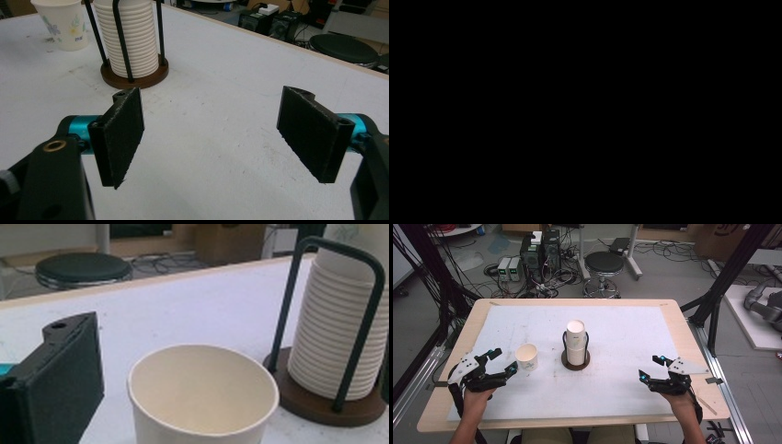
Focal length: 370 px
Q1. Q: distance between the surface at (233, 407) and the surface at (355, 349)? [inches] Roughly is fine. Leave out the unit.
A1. 4

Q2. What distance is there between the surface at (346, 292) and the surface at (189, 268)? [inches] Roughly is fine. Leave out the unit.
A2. 93

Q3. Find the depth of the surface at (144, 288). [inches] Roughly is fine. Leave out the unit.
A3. 20

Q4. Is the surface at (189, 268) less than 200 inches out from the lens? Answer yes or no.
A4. yes

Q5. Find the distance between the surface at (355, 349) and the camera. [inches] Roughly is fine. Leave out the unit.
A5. 10

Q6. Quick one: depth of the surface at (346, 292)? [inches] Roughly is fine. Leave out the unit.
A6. 10

